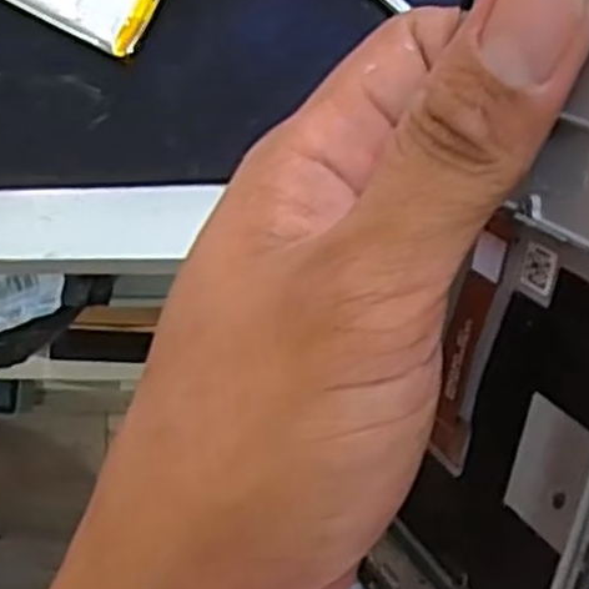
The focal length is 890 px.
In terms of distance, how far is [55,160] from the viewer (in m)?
0.29

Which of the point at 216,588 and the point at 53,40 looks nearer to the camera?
the point at 216,588

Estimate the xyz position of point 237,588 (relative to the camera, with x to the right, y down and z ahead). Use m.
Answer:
(-0.010, 0.051, 0.150)

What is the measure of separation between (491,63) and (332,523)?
0.266ft

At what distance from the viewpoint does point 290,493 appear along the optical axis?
146 mm

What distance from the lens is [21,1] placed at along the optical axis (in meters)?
0.30

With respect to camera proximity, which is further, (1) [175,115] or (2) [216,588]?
(1) [175,115]

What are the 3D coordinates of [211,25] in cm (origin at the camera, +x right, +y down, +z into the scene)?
(-2.7, -8.5, 29.4)

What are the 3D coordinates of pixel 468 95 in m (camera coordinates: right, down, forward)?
(0.029, -0.033, 0.150)

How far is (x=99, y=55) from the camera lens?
0.967ft

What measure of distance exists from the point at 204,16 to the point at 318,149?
137mm

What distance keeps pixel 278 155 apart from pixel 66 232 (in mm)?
133

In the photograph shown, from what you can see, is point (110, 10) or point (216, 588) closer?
point (216, 588)

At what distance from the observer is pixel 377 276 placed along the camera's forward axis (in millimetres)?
146

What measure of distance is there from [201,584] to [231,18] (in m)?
0.20

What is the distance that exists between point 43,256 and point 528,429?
177 mm

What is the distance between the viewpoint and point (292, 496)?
14.6 centimetres

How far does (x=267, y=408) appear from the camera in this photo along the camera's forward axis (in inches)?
5.82

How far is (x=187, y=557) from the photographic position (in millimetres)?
150

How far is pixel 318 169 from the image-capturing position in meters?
0.17

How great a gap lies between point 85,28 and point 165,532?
0.637 ft
